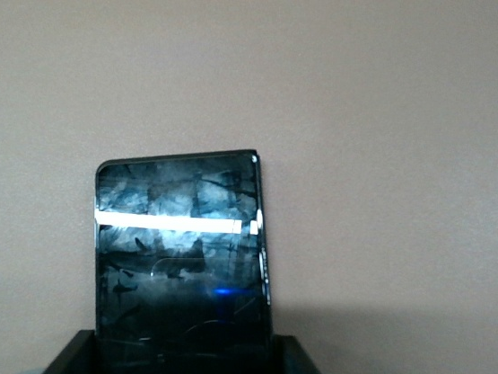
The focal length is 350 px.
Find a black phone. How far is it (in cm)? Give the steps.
Pixel: (184, 332)
Edges: (96, 291), (269, 290)
Apparent size = √((269 − 96)² + (291 − 290)²) = 173 px
Physical size ≈ 7.0 cm
Distance = focal length × physical size ÷ apparent size = 350 × 7.0 ÷ 173 = 14.2 cm
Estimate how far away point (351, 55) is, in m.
0.164
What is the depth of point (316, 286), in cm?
15.1
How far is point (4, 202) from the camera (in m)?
0.163
